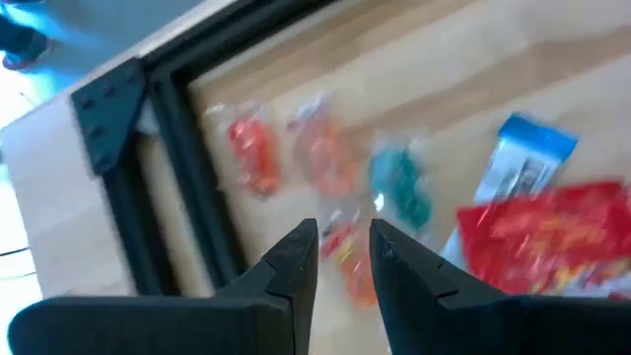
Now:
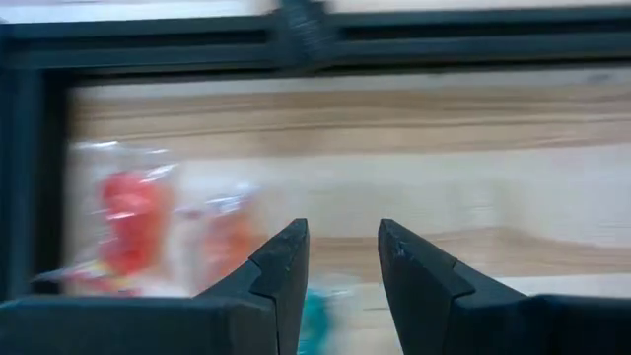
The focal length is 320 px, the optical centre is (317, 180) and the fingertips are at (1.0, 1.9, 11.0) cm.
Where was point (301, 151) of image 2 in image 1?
[351, 58]
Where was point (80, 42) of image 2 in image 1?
[186, 46]
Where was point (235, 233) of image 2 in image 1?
[323, 132]
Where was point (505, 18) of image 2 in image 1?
out of view
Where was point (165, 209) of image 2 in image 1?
[271, 135]
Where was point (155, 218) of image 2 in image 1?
[266, 144]
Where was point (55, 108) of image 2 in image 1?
[185, 98]
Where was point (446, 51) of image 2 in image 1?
out of view
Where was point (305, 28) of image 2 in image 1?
out of view
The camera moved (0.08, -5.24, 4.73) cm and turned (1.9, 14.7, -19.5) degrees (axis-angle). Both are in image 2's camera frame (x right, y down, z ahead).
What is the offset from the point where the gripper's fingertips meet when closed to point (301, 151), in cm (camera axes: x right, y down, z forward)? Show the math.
In image 1: (351, 58)
Lens distortion: small
Without the rotation = (351, 58) rotated by (-1.9, -14.7, 19.5) degrees = (307, 75)
Disparity in y = 75 − 151 = -76 px
Pixels from centre = 75 − 180 = -105 px
Depth = (focal length × move down − pixels from centre × move ahead) / disparity = (320 × (-5.24) − (-105) × 4.73) / (-76) = (-1676.8 − (-496.65)) / (-76) = -1180.15 / (-76) = 15.5 cm
Right of the camera = (x − centre x) × depth / focal length = (301 − 317) × 15.5 / 320 = -0.8 cm
Down from the camera = (y − centre y) × depth / focal length = (151 − 180) × 15.5 / 320 = -1.4 cm
From the fingertips = (right, down, depth) − fingertips = (-0.8, -1.4, 15.5) − (1.0, 1.9, 11.0) = (-1.8, -3.3, 4.5) cm
Between the fingers? no
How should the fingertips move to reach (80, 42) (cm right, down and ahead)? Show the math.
In image 1: (186, 46)
Lens distortion: small
Without the rotation = (186, 46) rotated by (-1.9, -14.7, 19.5) degrees = (142, -13)
Disparity in x = 142 − 80 = 62 px
Pixels from centre = 142 − 317 = -175 px
Depth = (focal length × move right − pixels from centre × move ahead) / disparity = (320 × 0.08 − (-175) × 4.73) / 62 = (25.6 − (-827.75)) / 62 = 853.35 / 62 = 13.8 cm
Right of the camera ≈ -10.4 cm
Down from the camera ≈ -6.0 cm
From the fingertips = (right, down, depth) − fingertips = (-10.4, -6.0, 13.8) − (1.0, 1.9, 11.0) = (-11.4, -7.9, 2.8) cm
Between the fingers? no
